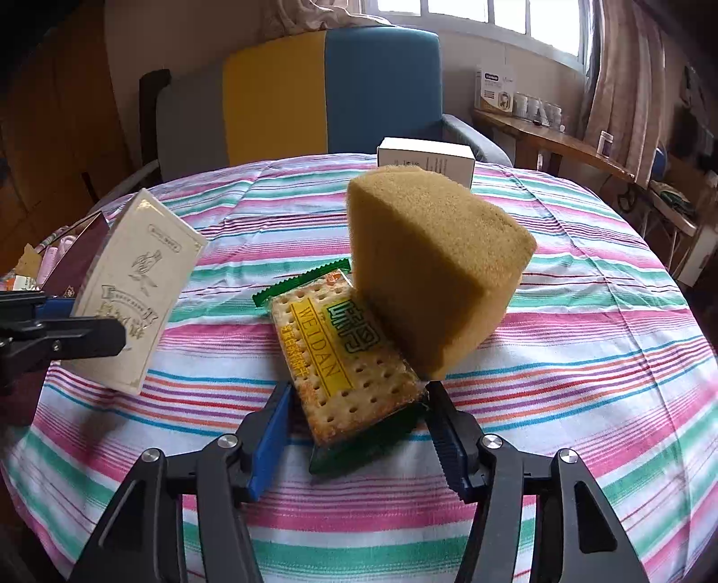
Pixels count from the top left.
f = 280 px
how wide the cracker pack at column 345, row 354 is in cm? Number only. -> 4.5
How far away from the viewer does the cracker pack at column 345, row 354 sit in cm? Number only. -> 11.9
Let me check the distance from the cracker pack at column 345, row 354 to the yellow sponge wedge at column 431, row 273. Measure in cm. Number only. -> 5.2
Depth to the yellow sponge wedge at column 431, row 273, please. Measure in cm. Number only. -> 9.0
